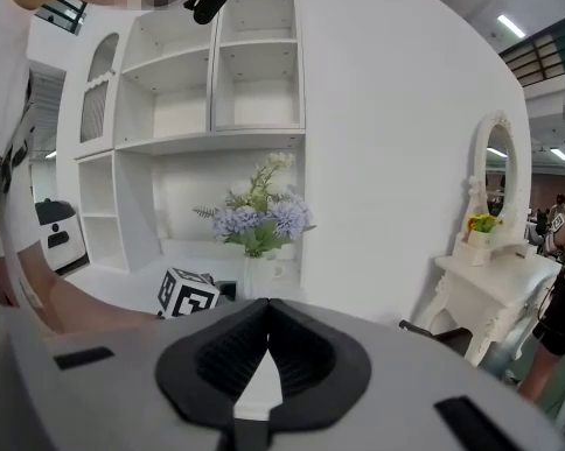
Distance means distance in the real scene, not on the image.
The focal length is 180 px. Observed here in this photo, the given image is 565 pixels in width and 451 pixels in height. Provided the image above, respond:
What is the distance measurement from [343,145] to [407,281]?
816 millimetres

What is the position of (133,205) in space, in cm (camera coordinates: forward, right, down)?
(60.2, -63.1, -7.9)

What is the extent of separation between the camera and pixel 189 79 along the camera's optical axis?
554 mm

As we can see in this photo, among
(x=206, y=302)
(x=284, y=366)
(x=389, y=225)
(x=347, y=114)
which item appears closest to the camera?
(x=284, y=366)

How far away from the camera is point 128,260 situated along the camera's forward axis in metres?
0.583

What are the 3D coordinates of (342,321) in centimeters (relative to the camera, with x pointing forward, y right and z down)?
(8.3, 3.1, 4.9)

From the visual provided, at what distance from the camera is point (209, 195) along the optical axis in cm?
77.2

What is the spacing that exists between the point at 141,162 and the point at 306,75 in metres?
0.748

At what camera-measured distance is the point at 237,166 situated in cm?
74.2

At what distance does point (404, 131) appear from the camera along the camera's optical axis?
26.28 inches

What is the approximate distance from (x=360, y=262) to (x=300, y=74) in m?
0.828

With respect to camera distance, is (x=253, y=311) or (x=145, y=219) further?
(x=145, y=219)

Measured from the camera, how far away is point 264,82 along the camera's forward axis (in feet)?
2.068

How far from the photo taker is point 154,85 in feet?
1.753

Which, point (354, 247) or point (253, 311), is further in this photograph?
point (354, 247)

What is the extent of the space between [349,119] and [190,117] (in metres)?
0.708

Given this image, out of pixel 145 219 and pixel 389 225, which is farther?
pixel 389 225

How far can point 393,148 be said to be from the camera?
0.691 meters

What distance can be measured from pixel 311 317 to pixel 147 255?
2.965 ft

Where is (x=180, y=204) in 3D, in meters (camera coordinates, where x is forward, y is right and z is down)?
(0.781, -0.502, -0.101)

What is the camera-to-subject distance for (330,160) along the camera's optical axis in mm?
712

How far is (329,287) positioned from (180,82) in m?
1.203

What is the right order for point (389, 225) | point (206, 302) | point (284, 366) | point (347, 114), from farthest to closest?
point (389, 225)
point (347, 114)
point (206, 302)
point (284, 366)
